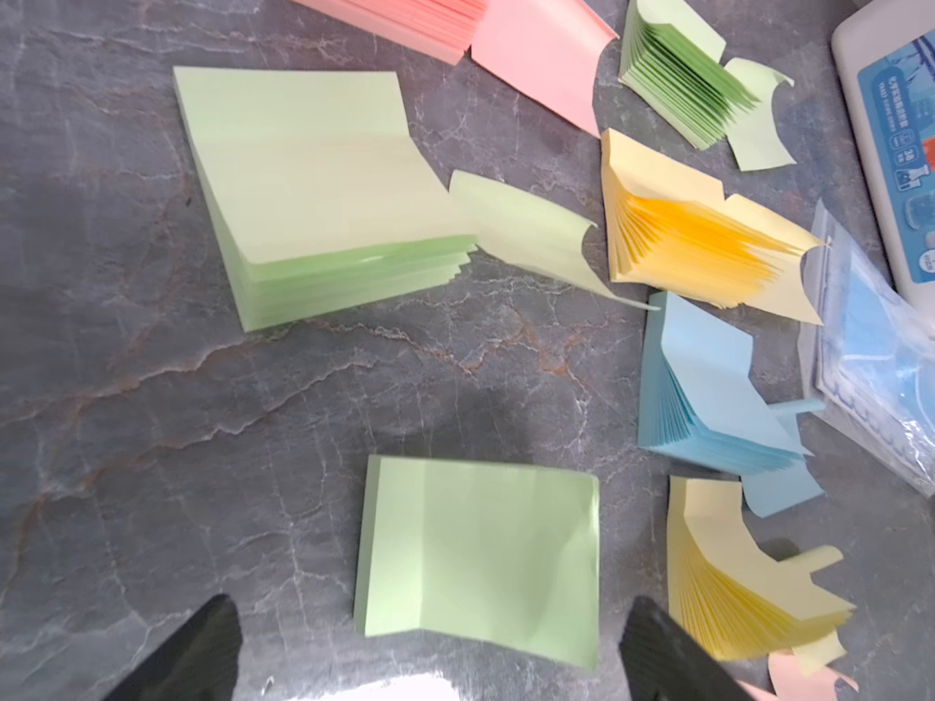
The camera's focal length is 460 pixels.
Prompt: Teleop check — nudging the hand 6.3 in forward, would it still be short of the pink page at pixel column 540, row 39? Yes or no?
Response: Yes.

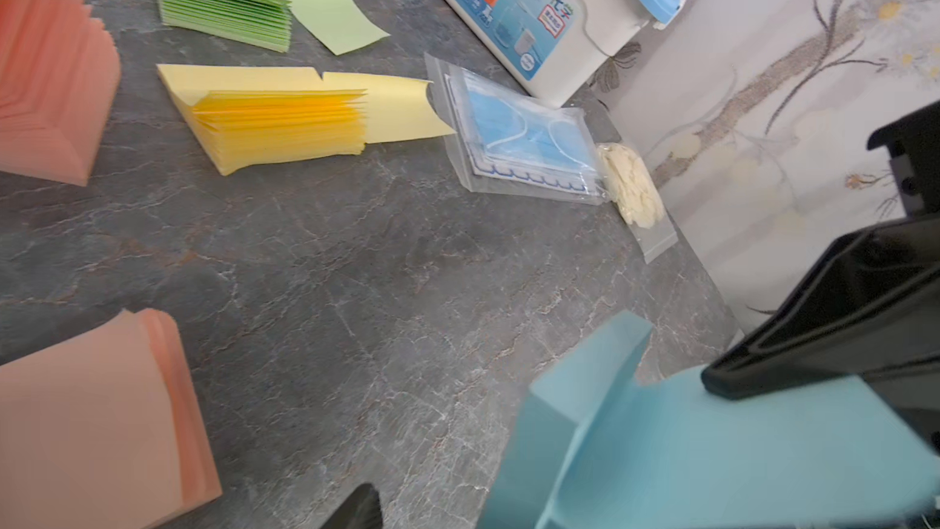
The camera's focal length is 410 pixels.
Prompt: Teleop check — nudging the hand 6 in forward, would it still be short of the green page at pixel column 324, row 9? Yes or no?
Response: Yes.

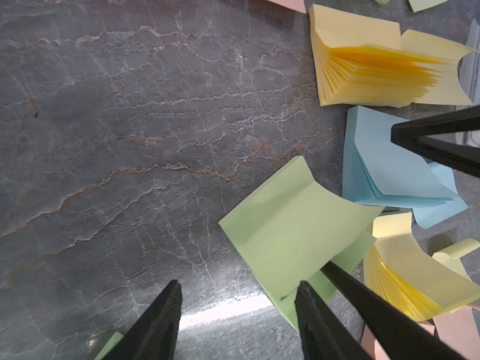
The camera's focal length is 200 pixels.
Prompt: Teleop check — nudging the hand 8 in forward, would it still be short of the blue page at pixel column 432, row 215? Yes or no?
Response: No.

